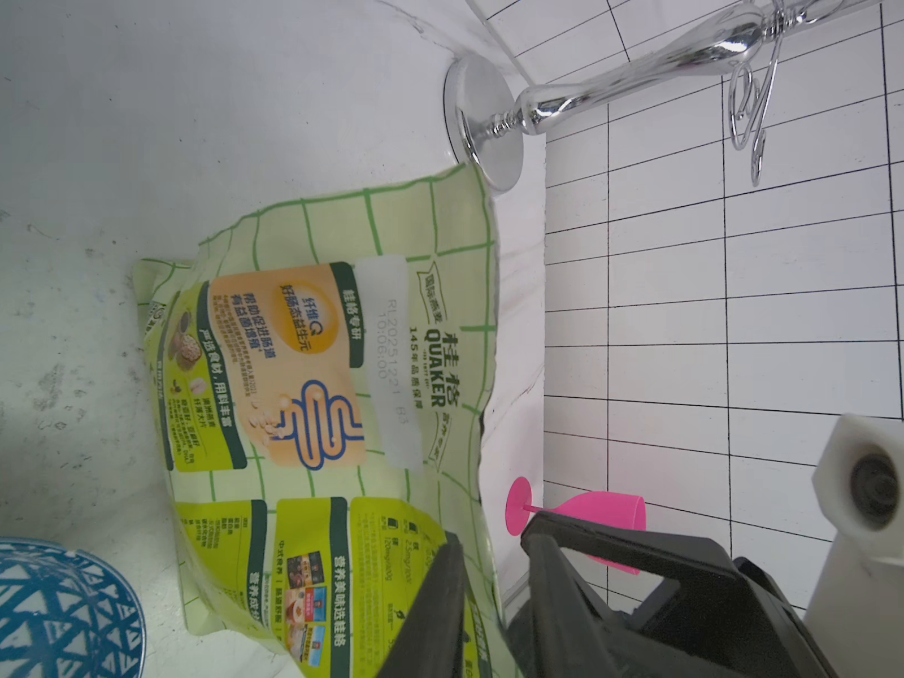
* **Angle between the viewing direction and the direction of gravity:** 52°
